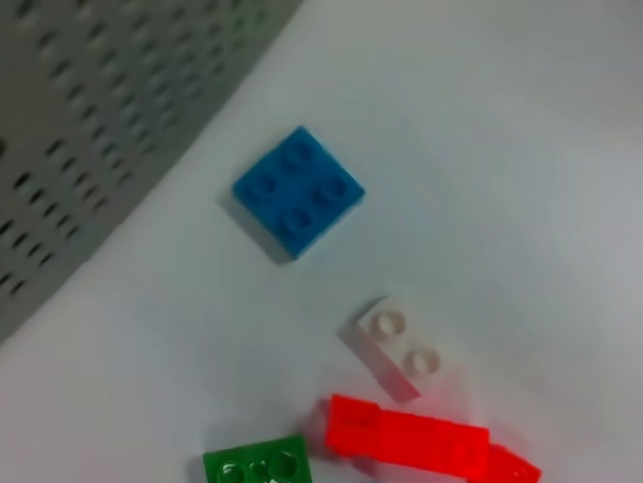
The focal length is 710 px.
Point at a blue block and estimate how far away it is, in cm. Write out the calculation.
Pixel: (298, 192)
Edges: (264, 155), (330, 225)
Size in the image = sqrt((330 - 264)^2 + (225 - 155)^2) = 96 px
True size ≈ 3.1 cm
Distance from the camera = focal length * true size / size in the image = 710 * 3.1 / 96 = 22.9 cm
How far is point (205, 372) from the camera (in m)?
0.226
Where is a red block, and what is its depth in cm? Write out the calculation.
Pixel: (405, 439)
Edges: (328, 422), (487, 458)
Size in the image = sqrt((487 - 328)^2 + (458 - 422)^2) = 163 px
True size ≈ 4.7 cm
Distance from the camera = focal length * true size / size in the image = 710 * 4.7 / 163 = 20.5 cm
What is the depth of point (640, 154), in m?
0.247
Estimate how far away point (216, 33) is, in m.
0.187
